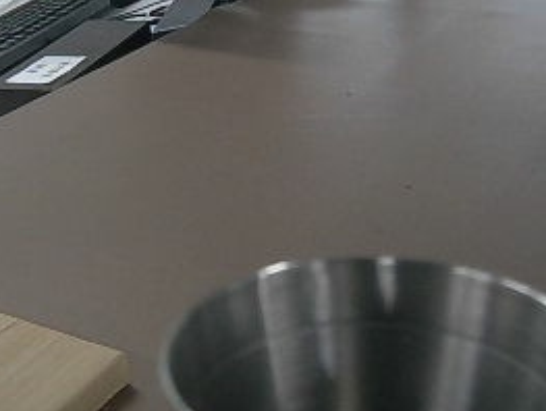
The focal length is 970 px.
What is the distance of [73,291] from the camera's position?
51.6cm

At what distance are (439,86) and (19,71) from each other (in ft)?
1.463

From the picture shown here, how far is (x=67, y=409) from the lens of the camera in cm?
40.7

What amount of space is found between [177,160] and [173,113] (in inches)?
3.59

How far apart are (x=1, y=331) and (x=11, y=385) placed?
0.044 meters

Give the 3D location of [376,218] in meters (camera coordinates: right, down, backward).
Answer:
(0.060, 0.008, -0.563)

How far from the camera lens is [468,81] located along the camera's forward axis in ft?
2.465

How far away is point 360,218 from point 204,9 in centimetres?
65.8

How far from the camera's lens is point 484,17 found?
2.957ft

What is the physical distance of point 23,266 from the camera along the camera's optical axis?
1.787ft

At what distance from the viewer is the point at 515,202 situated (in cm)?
56.9

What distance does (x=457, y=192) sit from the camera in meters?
0.585

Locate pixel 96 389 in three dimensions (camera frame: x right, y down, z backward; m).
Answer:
(-0.075, 0.078, -0.420)

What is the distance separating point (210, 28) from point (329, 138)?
311mm

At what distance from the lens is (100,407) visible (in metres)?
0.427

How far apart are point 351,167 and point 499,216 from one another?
0.113 metres

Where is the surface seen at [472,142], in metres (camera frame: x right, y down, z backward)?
(0.135, -0.043, -0.649)

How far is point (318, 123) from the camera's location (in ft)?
2.296
